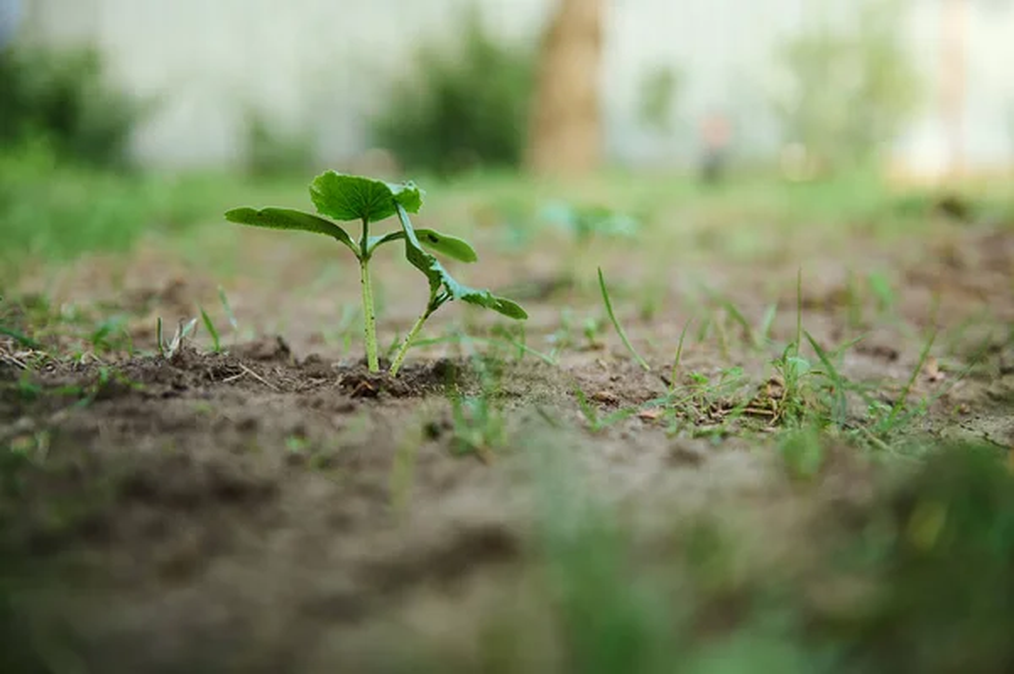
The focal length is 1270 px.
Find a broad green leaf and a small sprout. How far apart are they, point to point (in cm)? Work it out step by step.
Broad green leaf: pixel (448, 281), depth ≈ 43.6 cm
Small sprout: pixel (414, 242), depth ≈ 43.6 cm
Gap across the image ≈ 1.8 cm
Depth gap = 43.6 - 43.6 = 0.0 cm
Distance = sqrt(gap across the image^2 + depth gap^2) = sqrt(1.8^2 + 0.0^2) = 1.8 cm
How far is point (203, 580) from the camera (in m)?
0.317
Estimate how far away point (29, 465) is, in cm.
36.0
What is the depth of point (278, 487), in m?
0.353
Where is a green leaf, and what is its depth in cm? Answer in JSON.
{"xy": [289, 222], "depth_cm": 45.8}
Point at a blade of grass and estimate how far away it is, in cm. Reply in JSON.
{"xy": [617, 323], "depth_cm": 51.7}
